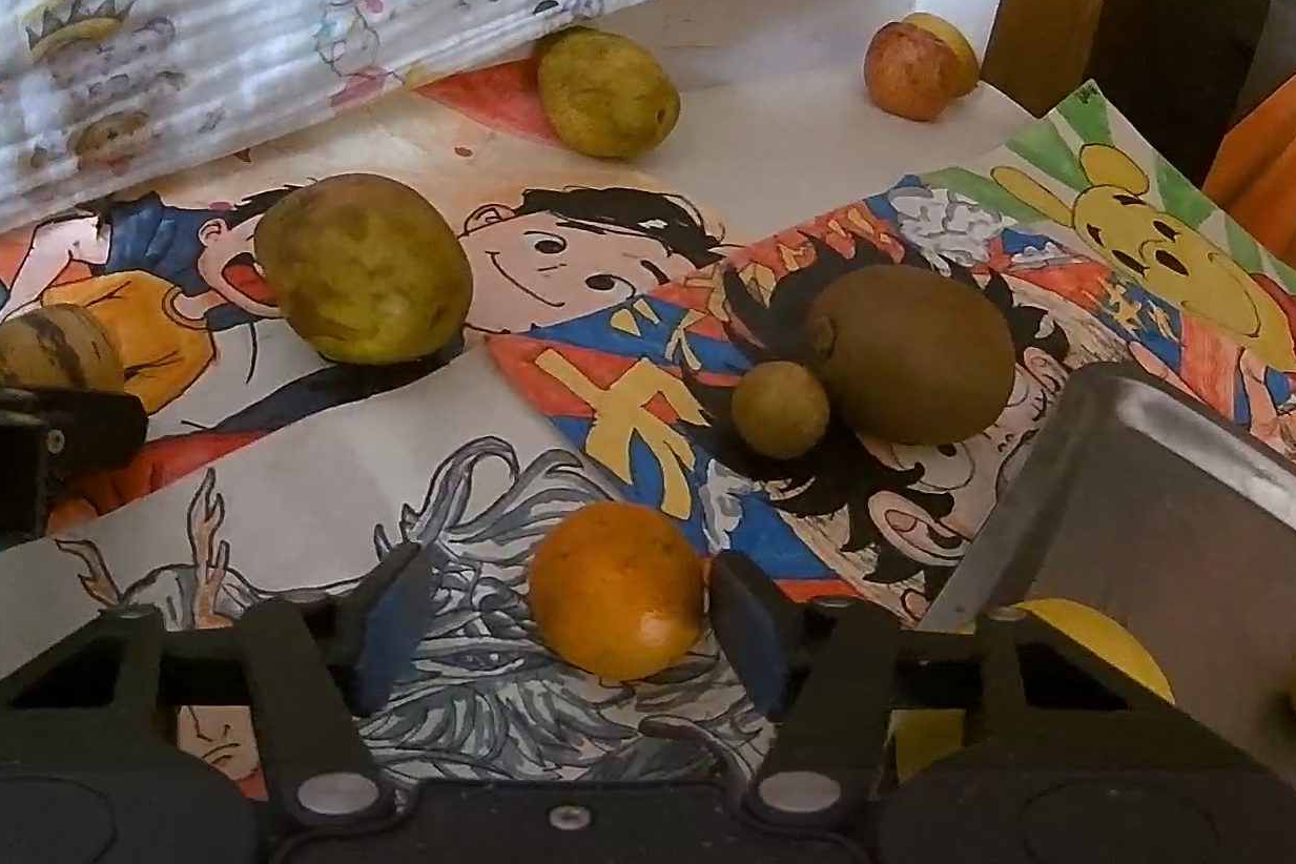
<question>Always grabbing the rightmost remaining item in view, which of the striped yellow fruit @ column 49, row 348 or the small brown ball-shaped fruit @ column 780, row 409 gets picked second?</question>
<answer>the striped yellow fruit</answer>
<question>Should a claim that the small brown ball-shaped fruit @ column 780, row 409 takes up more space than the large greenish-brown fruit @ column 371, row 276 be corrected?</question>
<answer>yes</answer>
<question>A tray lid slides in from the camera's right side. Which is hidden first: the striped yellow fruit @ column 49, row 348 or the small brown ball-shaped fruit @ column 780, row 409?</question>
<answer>the small brown ball-shaped fruit</answer>
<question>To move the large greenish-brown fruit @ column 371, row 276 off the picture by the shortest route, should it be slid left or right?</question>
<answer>left</answer>
